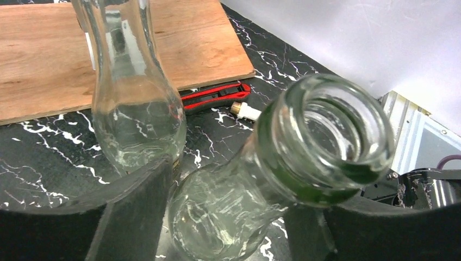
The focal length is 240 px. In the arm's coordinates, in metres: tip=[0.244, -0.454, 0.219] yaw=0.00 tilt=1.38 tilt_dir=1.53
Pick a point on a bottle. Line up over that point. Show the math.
Bottle: pixel (316, 152)
Going straight down, the gripper lands at: (193, 213)
Error right in the image ≈ -0.001 m
Error up in the image ≈ -0.036 m (as if seen from straight overhead; perspective puts the point's pixel above the landing spot)
Image right, in the arm's axes = (cos(yaw), sin(yaw)) = (cos(0.00), sin(0.00)) = (1.000, 0.000)
Image up, in the arm's axes = (-sin(yaw), cos(yaw)) = (0.000, 1.000)
Move = error right × image right + error up × image up = -0.001 × (1.000, 0.000) + (-0.036) × (0.000, 1.000) = (-0.001, -0.036) m
Target = tip + move = (0.244, -0.454) + (-0.001, -0.036) = (0.243, -0.490) m
Distance to move = √((-0.001)² + (-0.036)²) = 0.036 m
Lined up before moving (within 0.02 m)? 0.036 ≥ 0.02, so no
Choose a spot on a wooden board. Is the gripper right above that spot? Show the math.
Wooden board: pixel (47, 73)
Going straight down, the gripper lands at: (193, 213)
Error right in the image ≈ -0.236 m
Error up in the image ≈ 0.191 m
Image right, in the arm's axes = (cos(yaw), sin(yaw)) = (cos(0.00), sin(0.00)) = (1.000, 0.000)
Image up, in the arm's axes = (-sin(yaw), cos(yaw)) = (0.000, 1.000)
Move = error right × image right + error up × image up = -0.236 × (1.000, 0.000) + 0.191 × (0.000, 1.000) = (-0.236, 0.191) m
Target = tip + move = (0.244, -0.454) + (-0.236, 0.191) = (0.008, -0.263) m
Distance to move = √((-0.236)² + 0.191²) = 0.304 m
Lined up (within 0.02 m)? 0.304 ≥ 0.02, so no
